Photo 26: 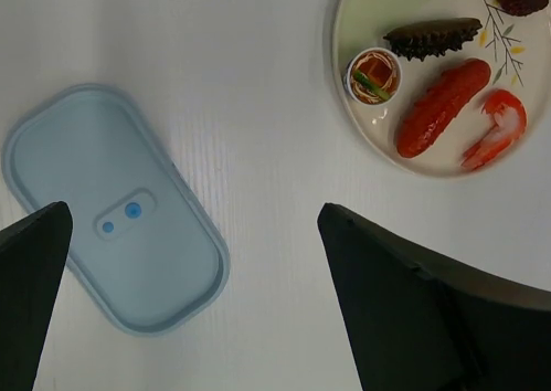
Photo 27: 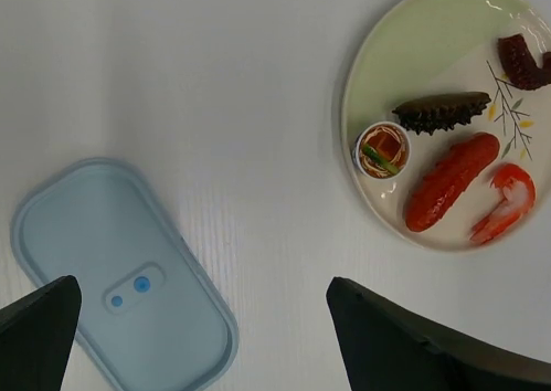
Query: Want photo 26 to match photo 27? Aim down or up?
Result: up
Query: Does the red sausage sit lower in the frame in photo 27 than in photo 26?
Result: yes
